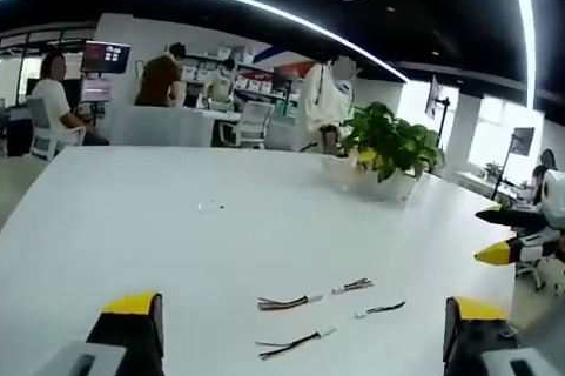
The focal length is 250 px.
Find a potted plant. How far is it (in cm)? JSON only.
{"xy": [390, 147], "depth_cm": 78.0}
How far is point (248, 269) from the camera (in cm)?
35.0
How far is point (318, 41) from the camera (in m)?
5.14
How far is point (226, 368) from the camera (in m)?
0.18
